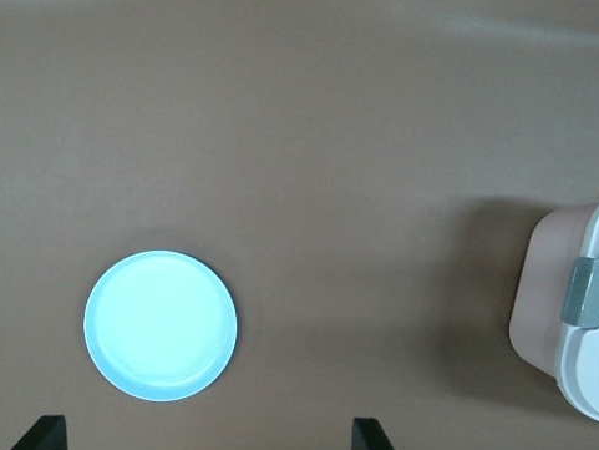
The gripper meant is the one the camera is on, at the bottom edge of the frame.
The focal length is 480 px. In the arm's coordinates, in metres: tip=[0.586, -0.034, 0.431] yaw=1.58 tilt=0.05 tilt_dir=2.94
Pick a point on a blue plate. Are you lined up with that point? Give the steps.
Blue plate: pixel (162, 328)
Where the gripper would land: (228, 299)
Error right in the picture ≈ -0.082 m
Error up in the picture ≈ -0.037 m
Picture right, in the arm's axes = (cos(yaw), sin(yaw)) = (cos(1.58), sin(1.58)) = (-0.009, 1.000)
Picture up, in the arm's axes = (-sin(yaw), cos(yaw)) = (-1.000, -0.009)
Move = error right × picture right + error up × picture up = -0.082 × (-0.009, 1.000) + (-0.037) × (-1.000, -0.009) = (0.038, -0.082) m
Goal = tip + move = (0.586, -0.034) + (0.038, -0.082) = (0.624, -0.116) m
Distance to move = √(0.038² + (-0.082)²) = 0.090 m
Lined up (within 0.02 m)? 0.090 ≥ 0.02, so no
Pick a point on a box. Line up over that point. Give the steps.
Box: pixel (584, 320)
Where the gripper would land: (228, 299)
Error right in the picture ≈ 0.335 m
Error up in the picture ≈ -0.009 m
Picture right, in the arm's axes = (cos(yaw), sin(yaw)) = (cos(1.58), sin(1.58)) = (-0.009, 1.000)
Picture up, in the arm's axes = (-sin(yaw), cos(yaw)) = (-1.000, -0.009)
Move = error right × picture right + error up × picture up = 0.335 × (-0.009, 1.000) + (-0.009) × (-1.000, -0.009) = (0.006, 0.335) m
Goal = tip + move = (0.586, -0.034) + (0.006, 0.335) = (0.592, 0.301) m
Distance to move = √(0.006² + 0.335²) = 0.335 m
Lined up before moving (within 0.02 m)? 0.335 ≥ 0.02, so no
